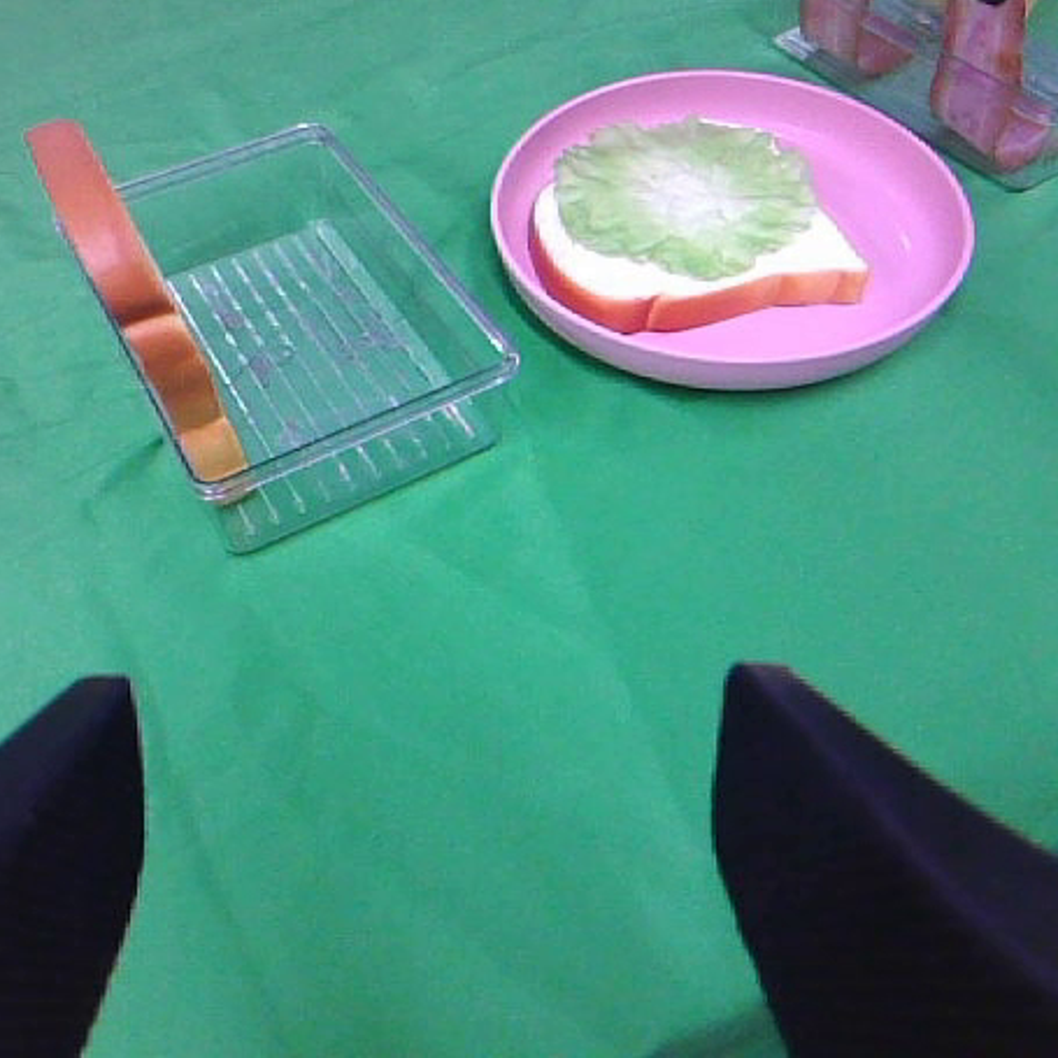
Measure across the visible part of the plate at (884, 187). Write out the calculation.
Physical span ≈ 20.7 cm
Edge pixels: (494, 230), (973, 230)
Span in the image = 973 - 494 = 479 px
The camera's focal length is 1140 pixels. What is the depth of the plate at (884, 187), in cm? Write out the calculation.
Depth = focal length · physical span / span in the image = 1140 · 20.7 / 479 = 49.3 cm
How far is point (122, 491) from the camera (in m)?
0.466
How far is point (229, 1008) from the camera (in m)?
0.336
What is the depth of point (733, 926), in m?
0.345
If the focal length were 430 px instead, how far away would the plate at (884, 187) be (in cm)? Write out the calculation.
Depth = focal length · physical span / span in the image = 430 · 20.7 / 479 = 18.6 cm
